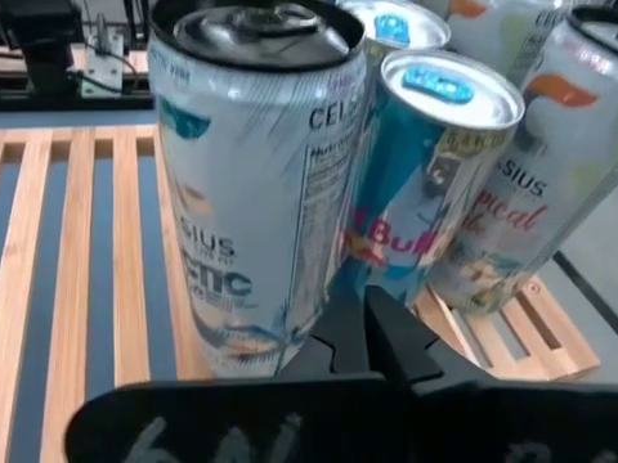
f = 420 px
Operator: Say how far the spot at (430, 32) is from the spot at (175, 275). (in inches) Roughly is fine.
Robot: About 7 inches apart.
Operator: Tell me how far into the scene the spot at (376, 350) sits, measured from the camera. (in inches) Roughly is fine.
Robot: It's about 3 inches away.
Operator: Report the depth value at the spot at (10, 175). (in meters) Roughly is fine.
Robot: The depth is 0.29 meters.
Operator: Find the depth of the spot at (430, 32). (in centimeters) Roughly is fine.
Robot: Depth: 17 centimeters.
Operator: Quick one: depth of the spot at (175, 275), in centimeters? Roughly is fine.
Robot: Its depth is about 23 centimeters.
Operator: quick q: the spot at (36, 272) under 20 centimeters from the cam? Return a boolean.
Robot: False
